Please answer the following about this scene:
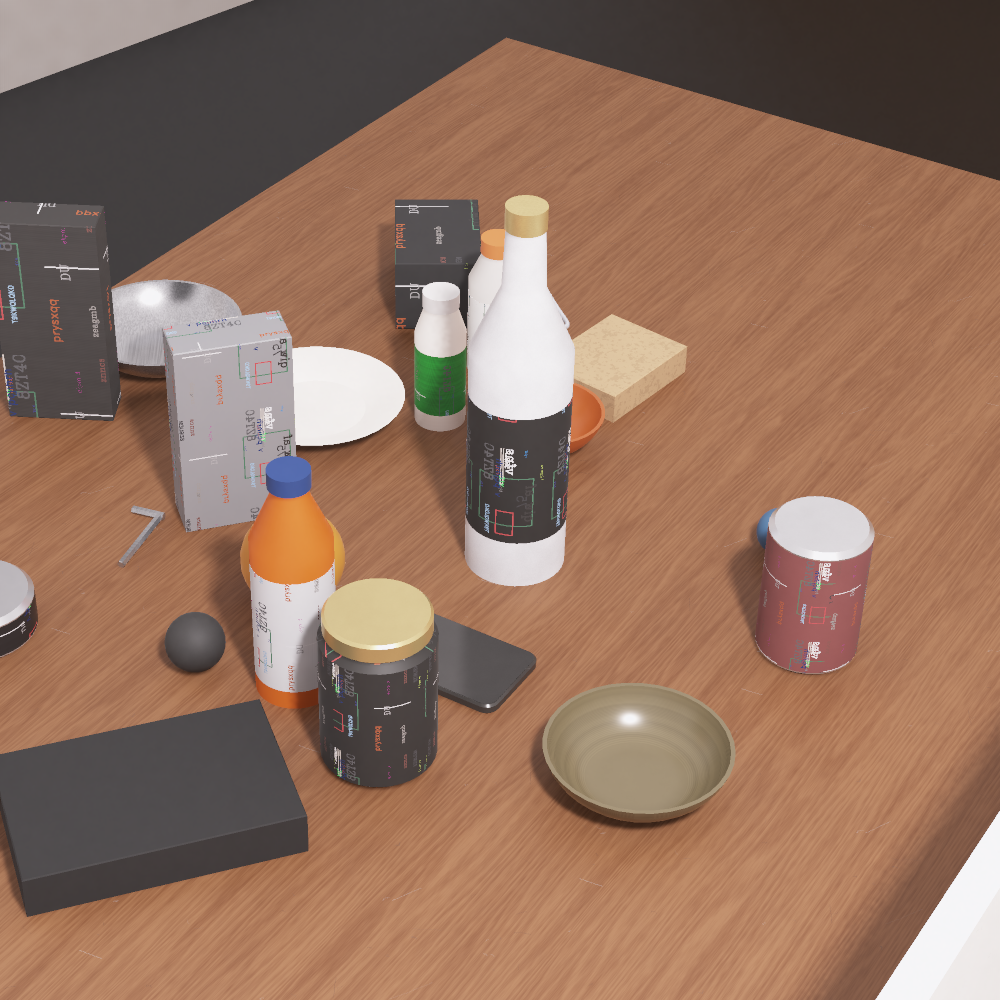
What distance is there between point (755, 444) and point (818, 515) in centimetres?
27.1

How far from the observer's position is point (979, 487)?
1770 mm

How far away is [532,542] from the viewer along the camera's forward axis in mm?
1630

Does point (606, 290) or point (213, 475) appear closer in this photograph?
point (213, 475)

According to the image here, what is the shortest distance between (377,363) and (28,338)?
0.291 metres

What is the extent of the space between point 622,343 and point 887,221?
387mm

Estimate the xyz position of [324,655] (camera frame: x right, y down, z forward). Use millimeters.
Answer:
(-113, 100, 1421)

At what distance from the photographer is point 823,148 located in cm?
224.7

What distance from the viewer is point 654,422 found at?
6.017 feet

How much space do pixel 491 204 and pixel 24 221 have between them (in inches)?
21.98

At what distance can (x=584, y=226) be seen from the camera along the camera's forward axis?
6.897 ft

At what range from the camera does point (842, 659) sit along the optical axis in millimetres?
1573

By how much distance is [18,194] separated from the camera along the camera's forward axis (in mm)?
4043

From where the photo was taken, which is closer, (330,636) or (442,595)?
(330,636)

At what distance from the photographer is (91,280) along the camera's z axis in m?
1.737

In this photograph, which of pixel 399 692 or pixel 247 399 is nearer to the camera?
pixel 399 692

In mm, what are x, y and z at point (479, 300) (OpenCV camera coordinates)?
(-17, -166, 1838)
